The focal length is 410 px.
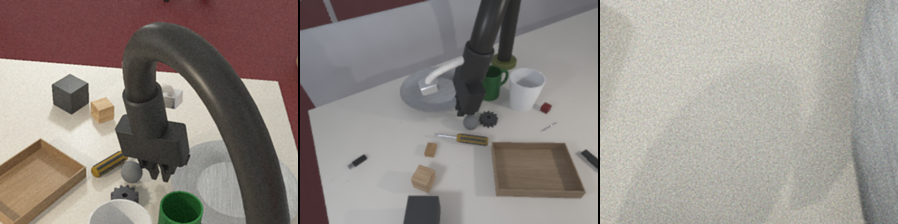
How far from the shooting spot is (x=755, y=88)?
0.12 metres

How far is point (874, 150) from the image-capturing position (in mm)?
112

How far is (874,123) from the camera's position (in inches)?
4.32

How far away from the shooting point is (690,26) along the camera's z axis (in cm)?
11.8

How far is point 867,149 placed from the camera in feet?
0.36

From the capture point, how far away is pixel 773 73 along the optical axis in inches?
4.81

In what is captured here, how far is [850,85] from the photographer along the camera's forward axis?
12.4cm

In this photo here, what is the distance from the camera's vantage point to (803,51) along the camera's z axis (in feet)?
0.40
